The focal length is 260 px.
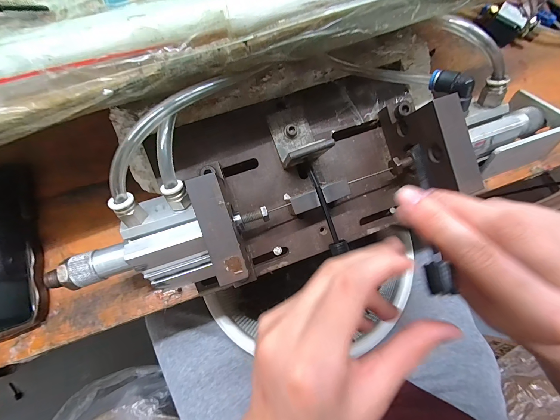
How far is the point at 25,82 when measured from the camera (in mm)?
144

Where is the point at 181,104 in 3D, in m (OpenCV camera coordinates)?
(-0.061, -0.066, 0.167)

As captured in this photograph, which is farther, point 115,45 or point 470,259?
point 115,45

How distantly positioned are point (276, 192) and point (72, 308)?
0.220 meters

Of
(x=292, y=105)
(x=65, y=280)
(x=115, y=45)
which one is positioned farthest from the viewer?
(x=292, y=105)

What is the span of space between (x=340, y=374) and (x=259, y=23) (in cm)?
18.6

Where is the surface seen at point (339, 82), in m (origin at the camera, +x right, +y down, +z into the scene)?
(0.055, -0.118, 0.242)

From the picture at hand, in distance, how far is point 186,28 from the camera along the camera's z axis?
5.82 inches

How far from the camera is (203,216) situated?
0.163 meters

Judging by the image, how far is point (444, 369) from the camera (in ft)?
1.080

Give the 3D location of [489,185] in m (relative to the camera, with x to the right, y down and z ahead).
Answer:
(0.230, -0.026, 0.280)

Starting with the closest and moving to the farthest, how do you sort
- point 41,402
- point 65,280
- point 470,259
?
point 470,259 → point 65,280 → point 41,402

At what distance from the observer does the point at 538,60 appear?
0.323 metres

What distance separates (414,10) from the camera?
0.175 meters

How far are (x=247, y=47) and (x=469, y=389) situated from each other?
44.5 centimetres

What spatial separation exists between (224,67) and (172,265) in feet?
0.446

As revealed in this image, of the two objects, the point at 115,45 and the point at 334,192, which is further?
the point at 334,192

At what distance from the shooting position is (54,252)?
0.259 meters

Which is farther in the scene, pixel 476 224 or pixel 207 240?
pixel 207 240

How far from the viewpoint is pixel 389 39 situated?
26.4cm

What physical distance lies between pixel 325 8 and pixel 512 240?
0.162m

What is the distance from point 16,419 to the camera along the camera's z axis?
2.716 ft

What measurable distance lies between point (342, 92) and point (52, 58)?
20.7 cm
